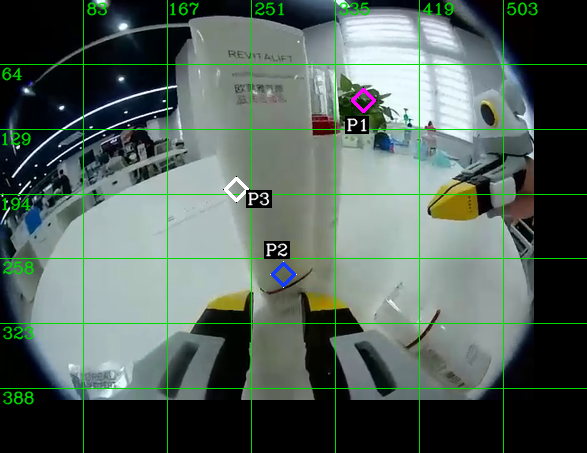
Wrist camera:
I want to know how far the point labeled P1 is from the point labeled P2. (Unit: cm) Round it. 84 cm
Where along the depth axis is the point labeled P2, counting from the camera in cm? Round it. 10 cm
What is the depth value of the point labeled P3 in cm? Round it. 7 cm
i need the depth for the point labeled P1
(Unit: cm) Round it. 61 cm
